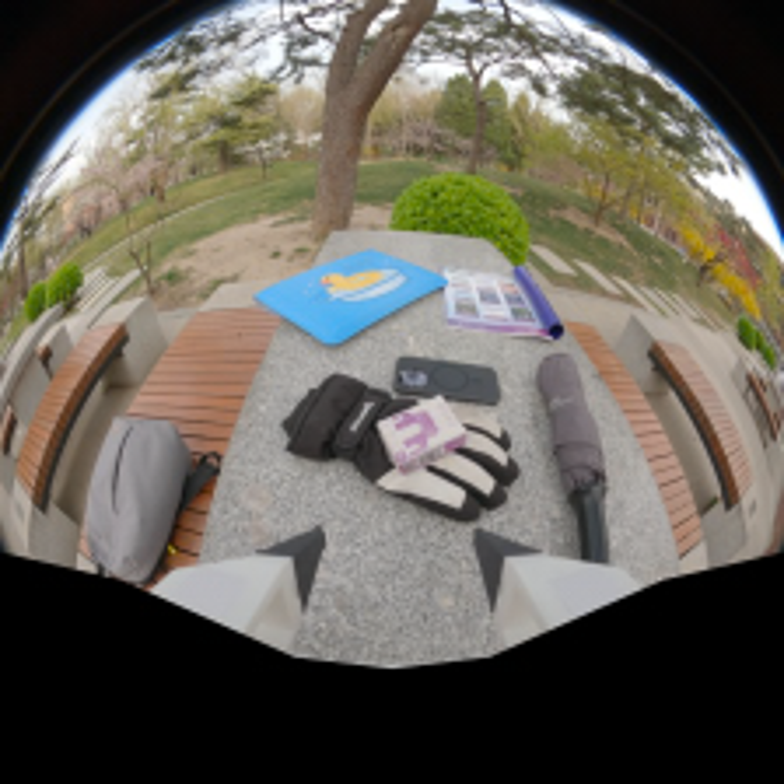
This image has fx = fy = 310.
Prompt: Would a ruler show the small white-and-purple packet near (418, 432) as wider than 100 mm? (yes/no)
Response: no

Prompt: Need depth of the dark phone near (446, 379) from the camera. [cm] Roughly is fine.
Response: 42

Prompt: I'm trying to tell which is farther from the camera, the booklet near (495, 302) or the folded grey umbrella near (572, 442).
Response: booklet

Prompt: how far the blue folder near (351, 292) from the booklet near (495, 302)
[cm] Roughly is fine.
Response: 30

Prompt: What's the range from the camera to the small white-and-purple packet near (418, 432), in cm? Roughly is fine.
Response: 29

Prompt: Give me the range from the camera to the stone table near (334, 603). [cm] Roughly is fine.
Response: 22

